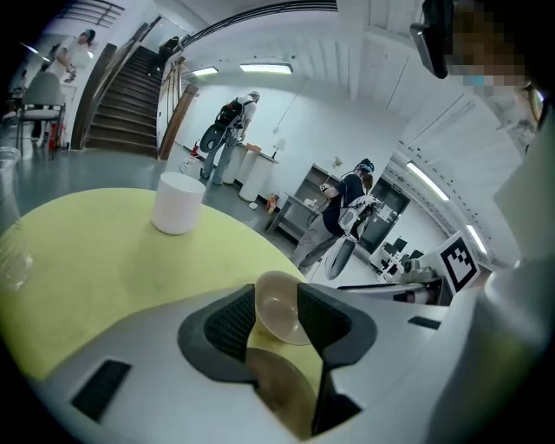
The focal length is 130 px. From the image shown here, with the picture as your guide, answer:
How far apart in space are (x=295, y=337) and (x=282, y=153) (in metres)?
2.301

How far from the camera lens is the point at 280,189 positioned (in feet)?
6.968

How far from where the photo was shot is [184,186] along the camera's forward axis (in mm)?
183

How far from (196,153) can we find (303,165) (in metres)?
2.682

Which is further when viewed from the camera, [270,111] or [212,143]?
[270,111]

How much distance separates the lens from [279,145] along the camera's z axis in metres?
1.773

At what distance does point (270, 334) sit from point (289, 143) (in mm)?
2347

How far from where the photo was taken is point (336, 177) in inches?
68.64

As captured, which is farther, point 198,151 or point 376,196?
point 376,196

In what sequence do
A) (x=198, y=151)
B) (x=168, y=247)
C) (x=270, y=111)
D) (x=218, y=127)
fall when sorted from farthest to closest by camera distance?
(x=198, y=151)
(x=270, y=111)
(x=218, y=127)
(x=168, y=247)

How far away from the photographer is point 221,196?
1640 mm

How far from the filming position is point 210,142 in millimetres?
1589

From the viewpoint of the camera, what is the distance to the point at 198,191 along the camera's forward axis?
0.653ft

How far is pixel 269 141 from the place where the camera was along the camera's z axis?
2.118m

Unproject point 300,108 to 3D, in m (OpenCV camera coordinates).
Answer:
(0.415, -1.924, 1.829)

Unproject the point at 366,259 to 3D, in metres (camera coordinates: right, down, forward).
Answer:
(2.878, 1.259, 3.613)

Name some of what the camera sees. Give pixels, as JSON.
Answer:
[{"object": "darker bowl", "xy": [282, 395]}]

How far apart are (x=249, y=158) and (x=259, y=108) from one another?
110.0cm
